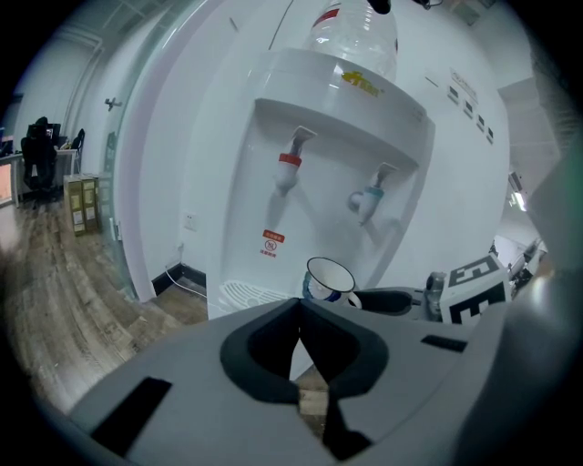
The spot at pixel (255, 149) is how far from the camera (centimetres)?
Its depth is about 16.6 cm.
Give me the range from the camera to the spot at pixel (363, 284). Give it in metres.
Approximately 0.223 m.
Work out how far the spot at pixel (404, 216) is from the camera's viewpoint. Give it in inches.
The camera is 7.0 in from the spot at pixel (404, 216).
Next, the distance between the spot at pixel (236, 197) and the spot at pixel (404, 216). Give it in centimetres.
Around 25.4 cm, point to point.
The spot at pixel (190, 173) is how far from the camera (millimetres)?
About 505 mm.
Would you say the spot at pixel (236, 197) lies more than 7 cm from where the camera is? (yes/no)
yes
